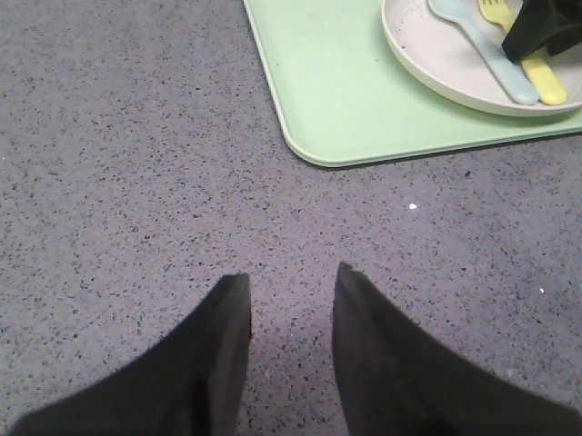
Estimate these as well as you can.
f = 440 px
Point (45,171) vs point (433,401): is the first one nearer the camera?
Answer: no
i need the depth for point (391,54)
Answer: About 38.8 centimetres.
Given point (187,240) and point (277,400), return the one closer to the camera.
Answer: The closer one is point (277,400).
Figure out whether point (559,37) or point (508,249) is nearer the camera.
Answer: That would be point (508,249).
